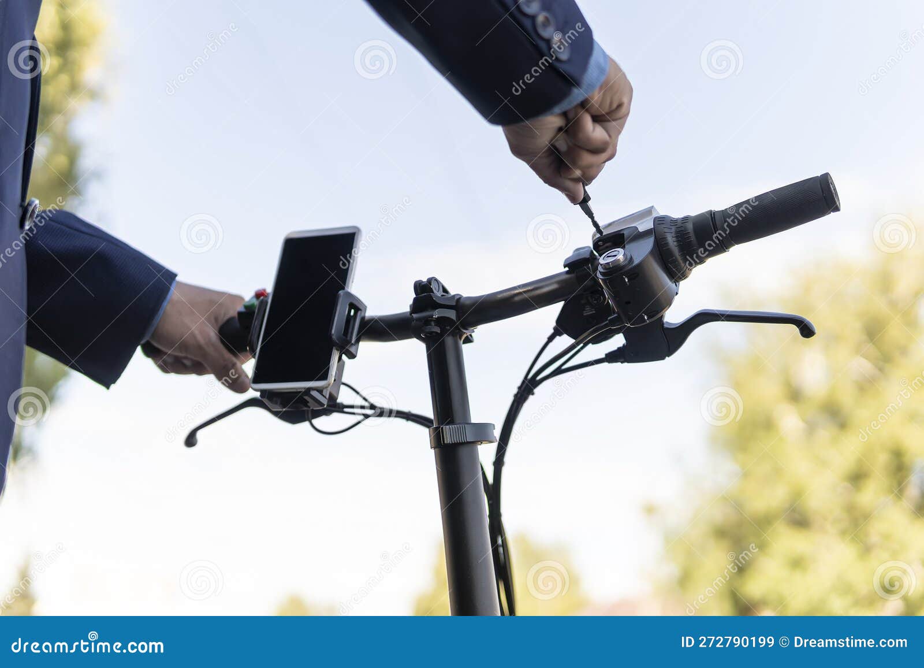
Which one is farther, camera-wise: the spot at pixel column 279, row 359 or the black handlebar grip at column 740, row 222? Reply in plain English.
From the camera's viewpoint, the farther of the spot at pixel column 279, row 359 and the black handlebar grip at column 740, row 222 is the spot at pixel column 279, row 359.
In this image, which is closer: the spot at pixel column 488, row 28 or the spot at pixel column 129, row 294? Reply in plain English.
In this photo, of the spot at pixel column 488, row 28 and the spot at pixel column 129, row 294, the one closer to the camera is the spot at pixel column 488, row 28.
depth of the brake lever at column 678, row 333
Answer in inches. Reply in plain English.
The range from the camera to the brake lever at column 678, row 333 is 27.0 inches.
In the actual world, the brake lever at column 678, row 333 is how far from the black handlebar grip at column 740, row 222 in inches? Reply in plain English.
The direct distance between the brake lever at column 678, row 333 and the black handlebar grip at column 740, row 222 works out to 3.8 inches.
Say how far the spot at pixel column 488, row 28 is from the spot at pixel column 543, row 160. Answer in inches. Reply in plain English.
The straight-line distance between the spot at pixel column 488, row 28 and the spot at pixel column 543, row 160 is 4.3 inches.
Need depth of the spot at pixel column 543, row 160 from the camera. Answer in inches. Reply in plain English.
The distance from the camera to the spot at pixel column 543, row 160 is 24.8 inches.
